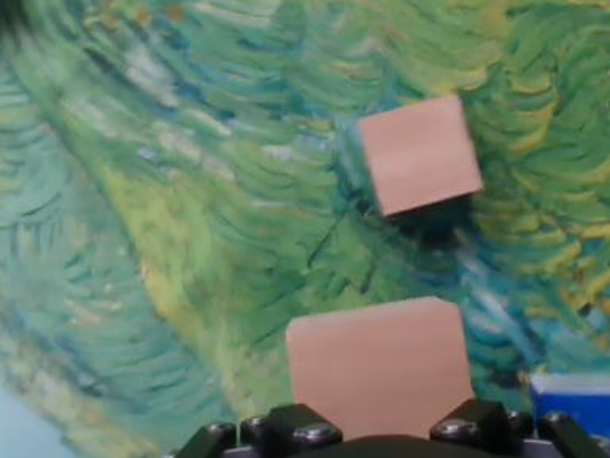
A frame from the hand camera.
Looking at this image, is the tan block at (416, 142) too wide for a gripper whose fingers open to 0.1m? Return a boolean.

false

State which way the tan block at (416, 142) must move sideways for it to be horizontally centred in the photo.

left

